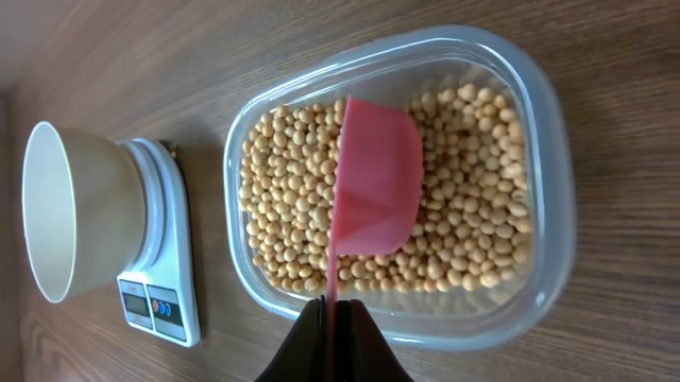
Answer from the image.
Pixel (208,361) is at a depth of 346 mm.
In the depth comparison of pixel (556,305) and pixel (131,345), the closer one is pixel (556,305).
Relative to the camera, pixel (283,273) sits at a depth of 179 mm.
